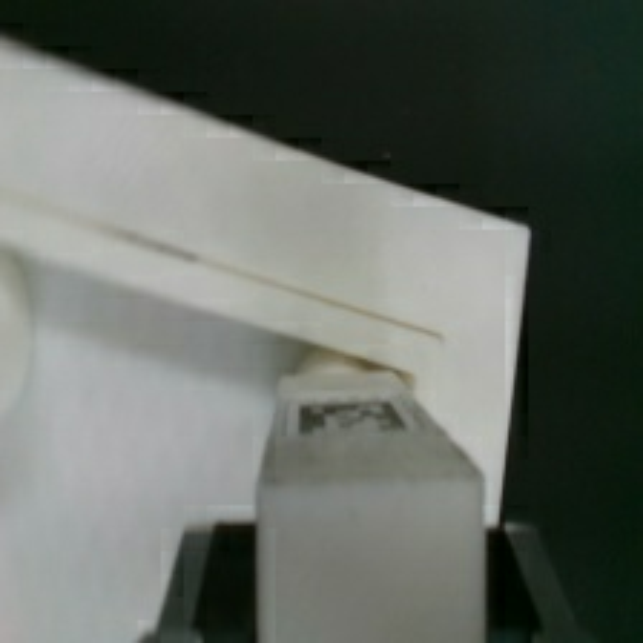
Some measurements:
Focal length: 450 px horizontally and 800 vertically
(1) Compute the depth of the slab near 216,210 in camera coordinates.
Solution: 12.3 centimeters.
(2) Quick one: depth of the socket near 351,365?
Solution: 12.9 centimeters.
(3) Are the camera and the surface at 386,35 separated by more than 33 centimeters? Return a boolean.
Solution: False
(4) If you measured straight from the socket near 351,365 to the slab near 216,210 with a ruler, what would you get?
Solution: 4.5 centimeters.
(5) How far off is the surface at 566,124 from whoever took this picture?
Solution: 15.3 centimeters.
